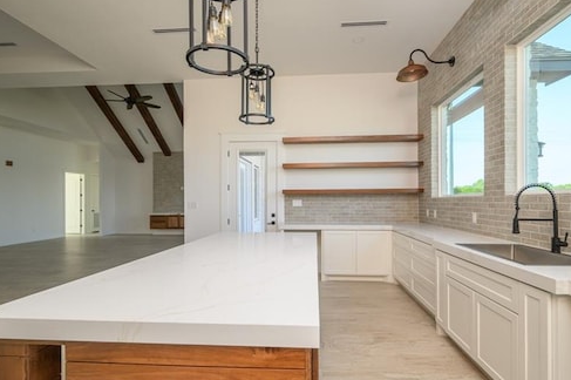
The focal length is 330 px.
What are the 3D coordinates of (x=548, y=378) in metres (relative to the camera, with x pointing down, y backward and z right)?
(0.86, -1.44, 1.19)

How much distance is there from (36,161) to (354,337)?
406 inches

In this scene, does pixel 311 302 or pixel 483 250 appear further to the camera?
pixel 483 250

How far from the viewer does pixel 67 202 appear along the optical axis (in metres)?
11.8

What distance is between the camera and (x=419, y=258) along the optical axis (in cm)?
330

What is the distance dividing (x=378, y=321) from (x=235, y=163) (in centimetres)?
325

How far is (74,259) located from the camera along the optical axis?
6.49 meters

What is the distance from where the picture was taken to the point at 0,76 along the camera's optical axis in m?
5.29

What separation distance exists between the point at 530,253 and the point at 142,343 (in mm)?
2451

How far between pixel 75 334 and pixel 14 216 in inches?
399

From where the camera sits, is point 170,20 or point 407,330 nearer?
point 407,330

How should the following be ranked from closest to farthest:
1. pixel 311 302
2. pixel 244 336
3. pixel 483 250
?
pixel 244 336
pixel 311 302
pixel 483 250

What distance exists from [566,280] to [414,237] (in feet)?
6.77

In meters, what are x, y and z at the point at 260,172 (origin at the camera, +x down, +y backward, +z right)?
(-0.31, -6.16, -0.45)

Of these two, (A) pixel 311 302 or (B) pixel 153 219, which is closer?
(A) pixel 311 302

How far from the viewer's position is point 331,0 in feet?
10.6

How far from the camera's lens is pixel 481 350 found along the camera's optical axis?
200 centimetres

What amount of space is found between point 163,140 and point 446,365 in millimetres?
9678

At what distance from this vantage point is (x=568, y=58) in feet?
7.03

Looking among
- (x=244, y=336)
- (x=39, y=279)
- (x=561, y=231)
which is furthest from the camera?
(x=39, y=279)

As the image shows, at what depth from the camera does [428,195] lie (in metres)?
4.51

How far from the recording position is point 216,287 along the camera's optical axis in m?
1.22

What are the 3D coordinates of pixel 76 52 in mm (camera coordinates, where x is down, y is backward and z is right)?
(-1830, -4481, -2775)
